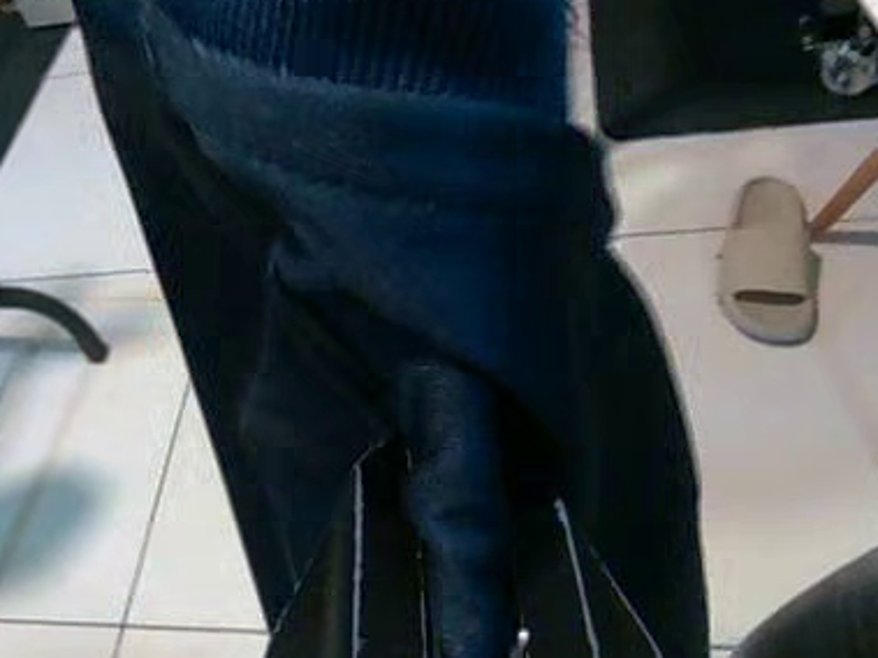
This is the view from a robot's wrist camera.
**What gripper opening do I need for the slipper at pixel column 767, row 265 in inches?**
4

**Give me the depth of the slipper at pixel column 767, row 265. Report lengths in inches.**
42

